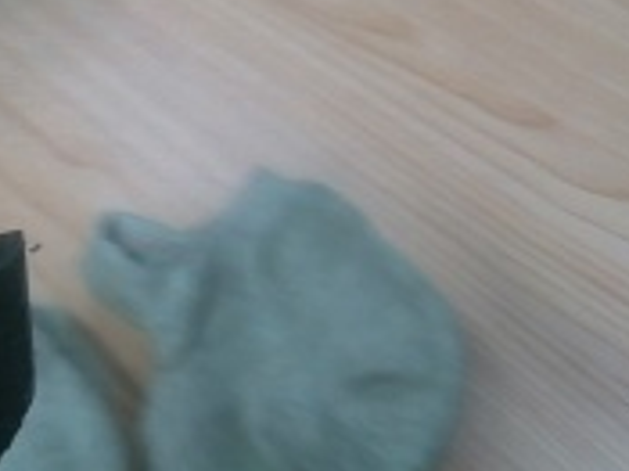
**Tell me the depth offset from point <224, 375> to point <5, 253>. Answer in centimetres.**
-7.5 centimeters

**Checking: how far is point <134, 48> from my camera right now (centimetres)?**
22.4 centimeters

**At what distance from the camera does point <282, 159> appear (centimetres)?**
21.0 centimeters

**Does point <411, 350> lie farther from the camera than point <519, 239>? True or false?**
False

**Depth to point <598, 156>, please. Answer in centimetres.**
21.8 centimeters

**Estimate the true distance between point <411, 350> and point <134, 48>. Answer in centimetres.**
12.2 centimeters

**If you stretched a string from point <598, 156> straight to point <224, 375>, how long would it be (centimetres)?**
12.2 centimeters

